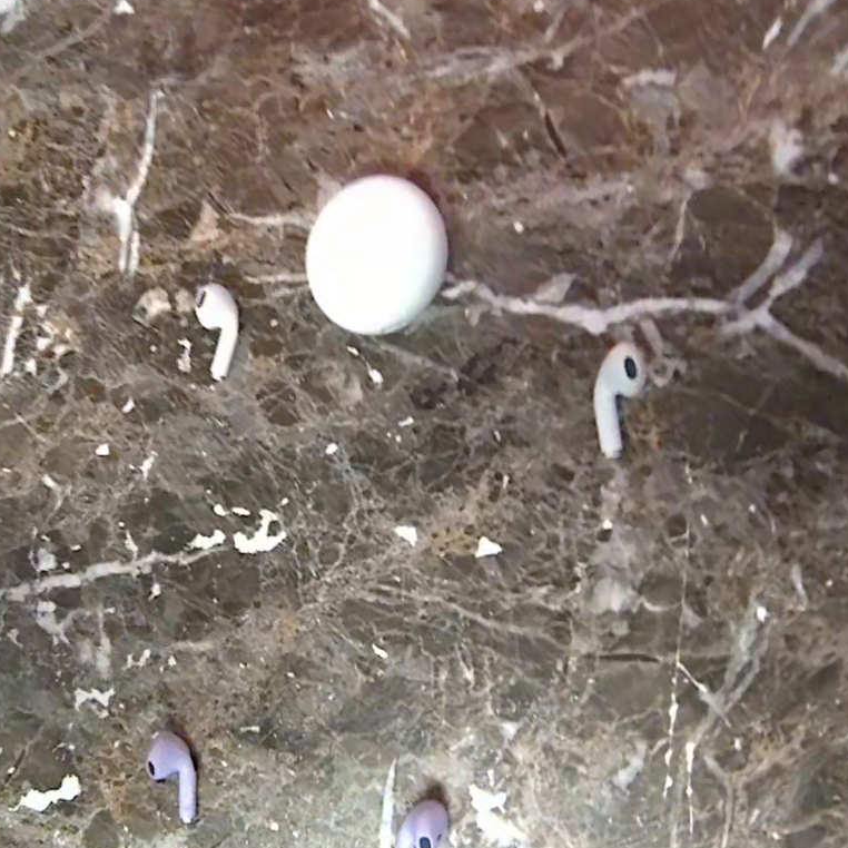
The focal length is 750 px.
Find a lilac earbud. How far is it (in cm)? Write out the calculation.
Position in the image: (168, 751)
Edges: (162, 730), (185, 821)
Span in pixels = sqrt((185 - 162)**2 + (821 - 730)**2) = 94 px
True span ~ 3.4 cm
Distance from the camera = focal length * true span / span in pixels = 750 * 3.4 / 94 = 27.1 cm
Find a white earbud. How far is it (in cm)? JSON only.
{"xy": [621, 376], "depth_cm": 23.9}
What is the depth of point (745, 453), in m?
0.23
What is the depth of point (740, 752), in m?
0.23
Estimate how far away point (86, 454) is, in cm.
31.4
